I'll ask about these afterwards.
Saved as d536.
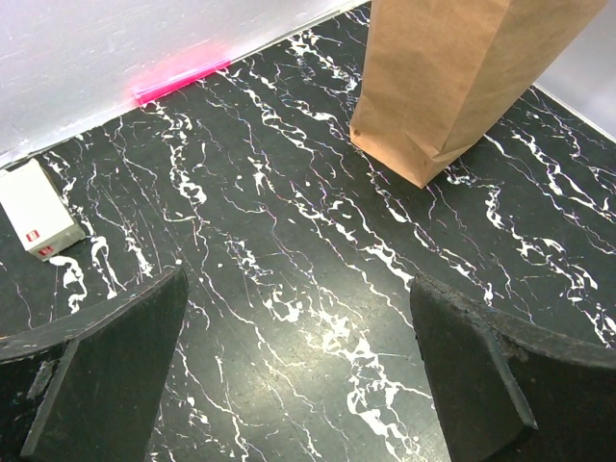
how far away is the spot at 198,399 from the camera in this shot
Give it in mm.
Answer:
373
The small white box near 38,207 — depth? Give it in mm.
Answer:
431
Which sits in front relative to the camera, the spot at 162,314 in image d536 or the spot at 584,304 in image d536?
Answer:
spot at 162,314 in image d536
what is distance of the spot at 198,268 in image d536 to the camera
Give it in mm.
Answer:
437
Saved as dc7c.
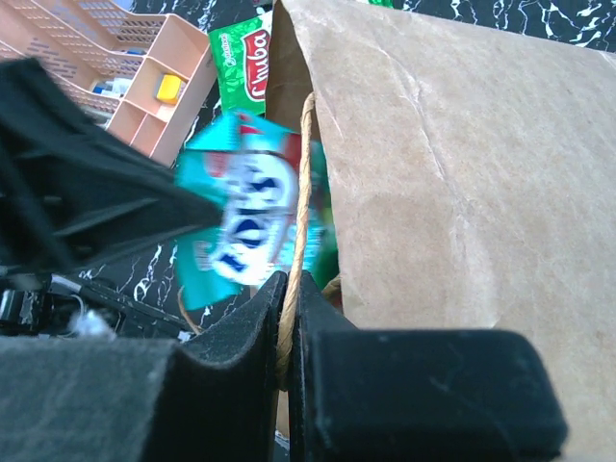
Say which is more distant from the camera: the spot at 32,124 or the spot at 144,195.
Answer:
spot at 144,195
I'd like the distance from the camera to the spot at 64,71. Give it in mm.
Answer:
723
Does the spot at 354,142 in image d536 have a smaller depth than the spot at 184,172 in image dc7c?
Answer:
No
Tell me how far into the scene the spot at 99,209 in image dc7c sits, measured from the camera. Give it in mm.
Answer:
192
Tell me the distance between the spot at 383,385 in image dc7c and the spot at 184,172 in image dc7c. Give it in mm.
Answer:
182
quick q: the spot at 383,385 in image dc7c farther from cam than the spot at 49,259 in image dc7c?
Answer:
No
